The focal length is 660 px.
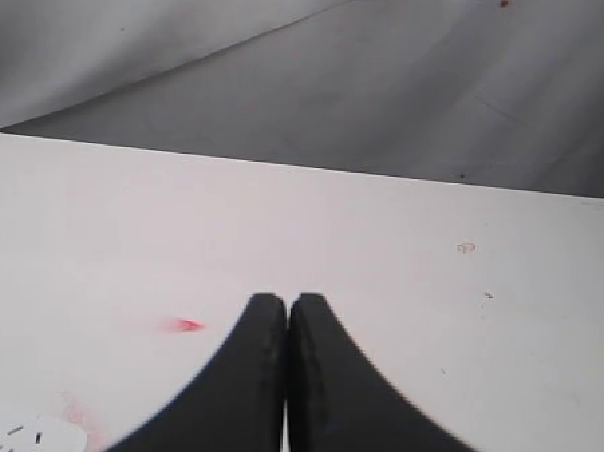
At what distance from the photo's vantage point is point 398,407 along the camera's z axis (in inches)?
3.17

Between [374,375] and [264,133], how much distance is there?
36.74 inches

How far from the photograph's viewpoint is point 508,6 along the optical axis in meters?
0.885

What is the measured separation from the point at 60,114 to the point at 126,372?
0.732m

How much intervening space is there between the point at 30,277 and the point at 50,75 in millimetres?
596

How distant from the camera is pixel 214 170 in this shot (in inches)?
26.80

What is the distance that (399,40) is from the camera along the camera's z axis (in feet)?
3.029

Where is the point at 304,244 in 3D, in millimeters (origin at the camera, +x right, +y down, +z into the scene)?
(2, 15, 559)

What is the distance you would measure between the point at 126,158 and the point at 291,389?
63.1 cm

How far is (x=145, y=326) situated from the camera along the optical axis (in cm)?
44.7

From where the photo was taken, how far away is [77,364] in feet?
1.349

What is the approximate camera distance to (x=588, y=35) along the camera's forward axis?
0.888m

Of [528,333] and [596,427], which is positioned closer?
[596,427]

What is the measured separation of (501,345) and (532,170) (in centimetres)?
59.1

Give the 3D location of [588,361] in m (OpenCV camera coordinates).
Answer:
(0.185, 0.087, 0.444)

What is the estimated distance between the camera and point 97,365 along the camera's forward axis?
1.348 feet

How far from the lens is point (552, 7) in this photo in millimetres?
879

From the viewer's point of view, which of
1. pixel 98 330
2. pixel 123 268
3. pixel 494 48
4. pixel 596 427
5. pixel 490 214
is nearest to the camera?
pixel 596 427

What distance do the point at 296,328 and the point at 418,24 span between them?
2.874ft

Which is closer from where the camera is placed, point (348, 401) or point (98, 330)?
point (348, 401)

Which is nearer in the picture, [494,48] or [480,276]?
[480,276]

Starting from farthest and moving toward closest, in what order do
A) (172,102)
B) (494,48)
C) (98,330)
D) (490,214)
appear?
(172,102) → (494,48) → (490,214) → (98,330)

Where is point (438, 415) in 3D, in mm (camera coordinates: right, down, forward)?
(79, 109, 393)
